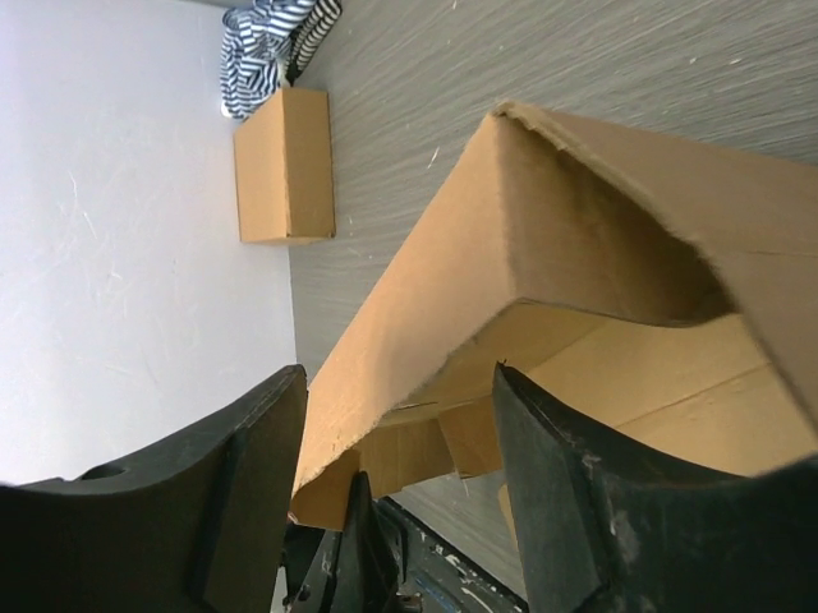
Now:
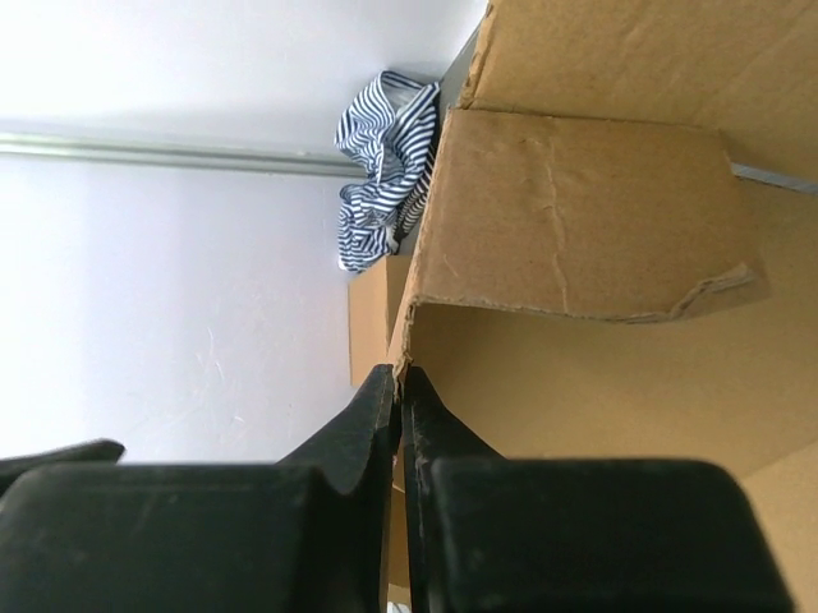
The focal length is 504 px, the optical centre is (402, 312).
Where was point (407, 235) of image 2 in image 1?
[300, 74]
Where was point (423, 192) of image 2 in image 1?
[322, 16]
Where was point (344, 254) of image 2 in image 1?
[228, 98]
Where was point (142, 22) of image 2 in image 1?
out of view
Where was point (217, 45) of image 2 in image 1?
out of view
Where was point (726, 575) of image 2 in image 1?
on the gripper
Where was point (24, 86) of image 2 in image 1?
out of view
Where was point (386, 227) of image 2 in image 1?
[278, 63]
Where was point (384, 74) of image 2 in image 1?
out of view
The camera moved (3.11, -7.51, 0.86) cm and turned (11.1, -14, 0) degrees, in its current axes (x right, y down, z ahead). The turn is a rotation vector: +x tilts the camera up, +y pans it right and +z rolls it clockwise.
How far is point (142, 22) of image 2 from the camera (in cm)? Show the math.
Same point in image 1: out of view, so can't triangulate
Depth by eye ≈ 54.1 cm
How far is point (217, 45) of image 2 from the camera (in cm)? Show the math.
Same point in image 1: out of view, so can't triangulate
Depth by eye ≈ 58.3 cm
